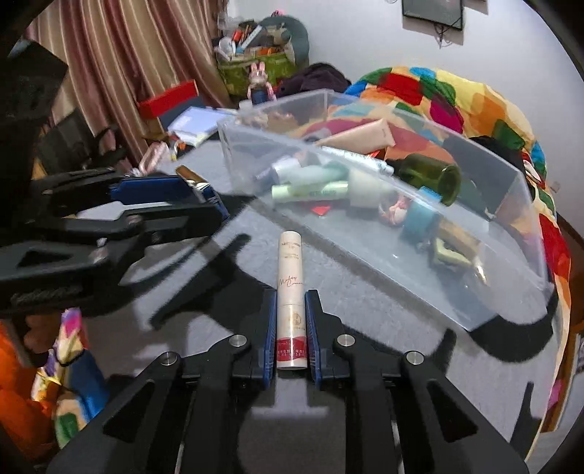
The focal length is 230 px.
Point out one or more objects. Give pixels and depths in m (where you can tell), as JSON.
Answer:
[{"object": "bin", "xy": [368, 260], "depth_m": 0.149}, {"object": "red band", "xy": [292, 349]}, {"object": "green glass bottle", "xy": [431, 179]}]

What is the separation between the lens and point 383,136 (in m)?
0.209

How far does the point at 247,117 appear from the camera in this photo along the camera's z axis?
182 millimetres

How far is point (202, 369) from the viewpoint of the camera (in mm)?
64

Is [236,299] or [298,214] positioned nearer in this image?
[236,299]

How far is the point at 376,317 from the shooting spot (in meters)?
0.129

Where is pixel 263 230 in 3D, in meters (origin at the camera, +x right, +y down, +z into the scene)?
(-0.020, -0.009, 0.183)

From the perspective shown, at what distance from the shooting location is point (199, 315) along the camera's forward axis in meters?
0.136

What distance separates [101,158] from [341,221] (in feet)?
5.508

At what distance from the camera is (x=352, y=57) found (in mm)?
1197

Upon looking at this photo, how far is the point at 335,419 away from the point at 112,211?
303 mm

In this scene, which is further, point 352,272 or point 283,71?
point 283,71

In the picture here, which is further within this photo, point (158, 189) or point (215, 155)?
point (215, 155)

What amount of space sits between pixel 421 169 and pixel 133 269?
27.0cm

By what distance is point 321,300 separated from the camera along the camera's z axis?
141 mm

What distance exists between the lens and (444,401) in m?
0.044

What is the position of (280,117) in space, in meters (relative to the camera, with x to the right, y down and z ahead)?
(-0.007, -0.131, 0.211)

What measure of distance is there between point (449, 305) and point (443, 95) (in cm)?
77.5
